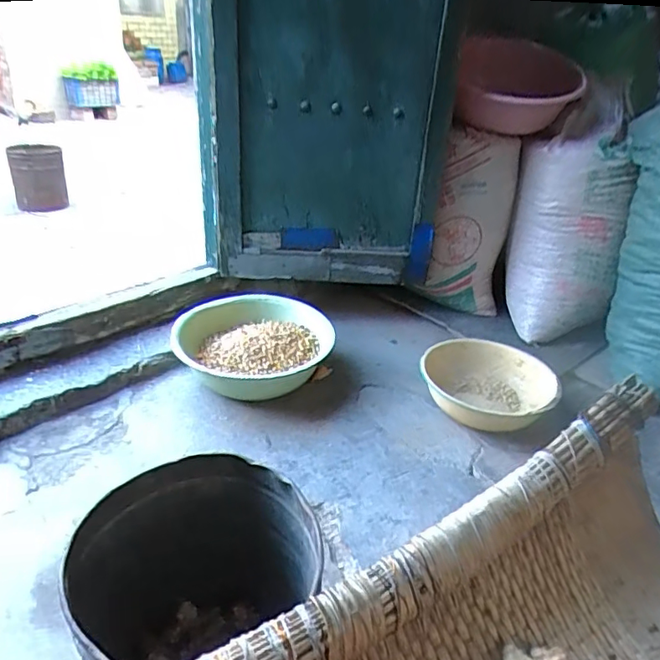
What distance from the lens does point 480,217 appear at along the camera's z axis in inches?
53.46

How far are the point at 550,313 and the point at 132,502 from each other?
1.135 meters

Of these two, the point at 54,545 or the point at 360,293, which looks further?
the point at 360,293

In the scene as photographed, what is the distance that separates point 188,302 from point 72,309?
264 millimetres

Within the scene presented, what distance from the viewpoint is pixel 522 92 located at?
50.11 inches

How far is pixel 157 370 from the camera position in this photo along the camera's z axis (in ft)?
3.846

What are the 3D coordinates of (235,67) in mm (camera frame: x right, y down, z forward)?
(-181, -504, 1036)

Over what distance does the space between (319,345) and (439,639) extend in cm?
87.0

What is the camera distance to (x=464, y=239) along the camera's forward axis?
137.5cm

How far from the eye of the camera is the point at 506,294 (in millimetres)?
1394

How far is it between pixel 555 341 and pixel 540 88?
24.28 inches

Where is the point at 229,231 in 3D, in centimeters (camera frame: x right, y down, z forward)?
(-24.3, -23.9, 130.9)

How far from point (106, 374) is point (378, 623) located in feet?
3.087

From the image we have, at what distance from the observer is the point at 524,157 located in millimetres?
1335

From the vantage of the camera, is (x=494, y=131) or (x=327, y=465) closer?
(x=327, y=465)

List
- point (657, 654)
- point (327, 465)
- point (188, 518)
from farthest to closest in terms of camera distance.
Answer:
point (327, 465) > point (188, 518) > point (657, 654)

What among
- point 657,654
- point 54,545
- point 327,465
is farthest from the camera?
point 327,465

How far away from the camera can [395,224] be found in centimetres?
132.7

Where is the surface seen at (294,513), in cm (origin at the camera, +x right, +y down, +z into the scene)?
(-3.8, 19.7, 57.7)

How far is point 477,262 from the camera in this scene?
1414 mm

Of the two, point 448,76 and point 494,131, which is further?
point 494,131

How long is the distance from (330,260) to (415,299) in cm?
29.5

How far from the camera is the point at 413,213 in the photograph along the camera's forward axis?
130.0 centimetres
